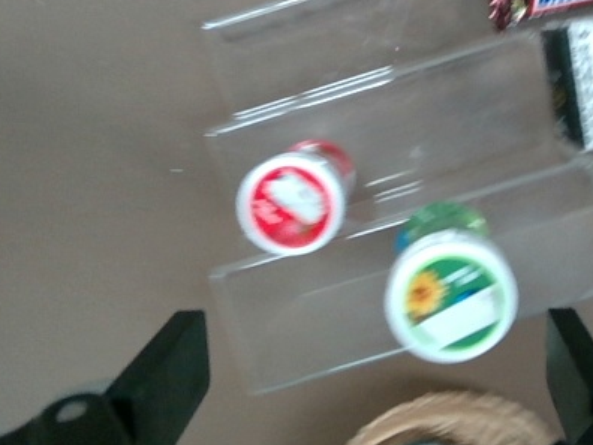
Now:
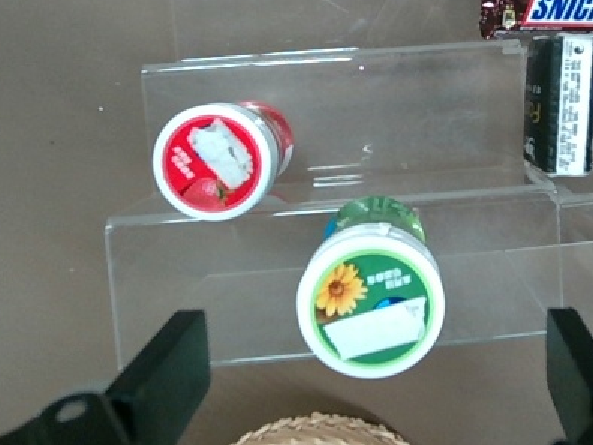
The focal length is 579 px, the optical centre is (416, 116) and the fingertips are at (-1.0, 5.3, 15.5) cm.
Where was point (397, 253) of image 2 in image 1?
[464, 253]
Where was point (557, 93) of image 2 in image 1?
[572, 79]
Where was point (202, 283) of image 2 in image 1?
[302, 306]
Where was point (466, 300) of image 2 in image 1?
[535, 273]
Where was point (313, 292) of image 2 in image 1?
[401, 300]
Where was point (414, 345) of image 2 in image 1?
[494, 325]
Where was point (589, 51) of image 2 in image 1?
out of view
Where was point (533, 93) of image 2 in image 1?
[552, 81]
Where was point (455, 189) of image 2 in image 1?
[503, 179]
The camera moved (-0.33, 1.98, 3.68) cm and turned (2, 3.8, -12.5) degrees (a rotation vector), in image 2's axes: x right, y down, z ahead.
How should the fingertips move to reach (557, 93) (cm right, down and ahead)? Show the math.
Match in image 1: (572, 79)
Lens distortion: small
Without the rotation = (572, 79) rotated by (-2, -3.8, 12.5) degrees = (534, 129)
Disparity in y = 129 - 93 = 36 px
Pixels from centre = 129 - 116 = 13 px
Depth = (focal length · move down - pixels from centre · move ahead) / disparity = (579 · 1.98 - 13 · 3.68) / 36 = (1146.42 - 47.84) / 36 = 1098.58 / 36 = 30.5 cm
Right of the camera = (x - centre x) · depth / focal length = (557 - 416) · 30.5 / 579 = 7.4 cm
Down from the camera = (y - centre y) · depth / focal length = (93 - 116) · 30.5 / 579 = -1.2 cm
From the fingertips = (right, down, depth) - fingertips = (7.4, -1.2, 30.5) - (-1.0, 5.3, 15.5) = (8.4, -6.5, 15.0) cm
Is that point where the fingertips would close? no
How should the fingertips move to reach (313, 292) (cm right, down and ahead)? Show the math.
Match in image 1: (401, 300)
Lens distortion: small
Without the rotation = (401, 300) rotated by (-2, -3.8, 12.5) degrees = (320, 312)
Disparity in y = 312 - 292 = 20 px
Pixels from centre = 312 - 116 = 196 px
Depth = (focal length · move down - pixels from centre · move ahead) / disparity = (579 · 1.98 - 196 · 3.68) / 20 = (1146.42 - 721.28) / 20 = 425.14 / 20 = 21.3 cm
Right of the camera = (x - centre x) · depth / focal length = (313 - 416) · 21.3 / 579 = -3.8 cm
Down from the camera = (y - centre y) · depth / focal length = (292 - 116) · 21.3 / 579 = 6.5 cm
From the fingertips = (right, down, depth) - fingertips = (-3.8, 6.5, 21.3) - (-1.0, 5.3, 15.5) = (-2.8, 1.2, 5.8) cm
Is that point where the fingertips would close? no
